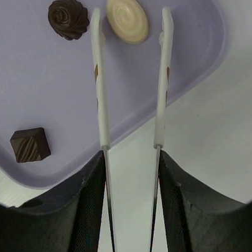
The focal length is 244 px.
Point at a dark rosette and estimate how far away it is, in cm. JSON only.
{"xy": [68, 18], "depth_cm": 17.1}
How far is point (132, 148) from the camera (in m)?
0.22
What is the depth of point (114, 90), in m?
0.20
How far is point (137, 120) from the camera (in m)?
0.21
